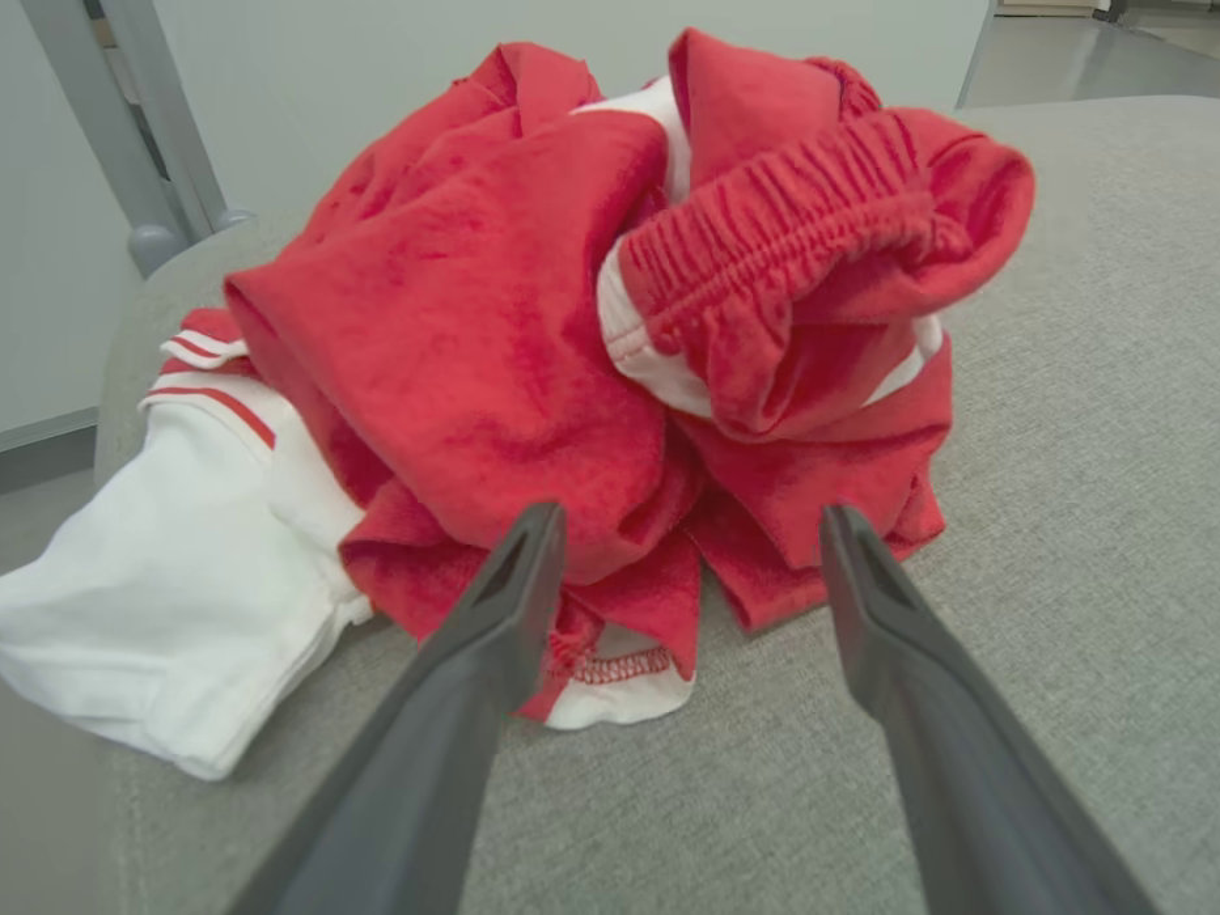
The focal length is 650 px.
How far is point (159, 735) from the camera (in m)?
0.147
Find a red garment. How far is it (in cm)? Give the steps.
Location: (415, 316)
Edge pixels: (356, 500), (982, 138)
Span in the image = sqrt((982 - 356)^2 + (500 - 138)^2) = 723 px
Real span ≈ 15.4 cm
Distance = focal length * real span / span in the image = 650 * 15.4 / 723 = 13.8 cm
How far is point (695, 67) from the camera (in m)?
0.126
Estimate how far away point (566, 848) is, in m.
0.132
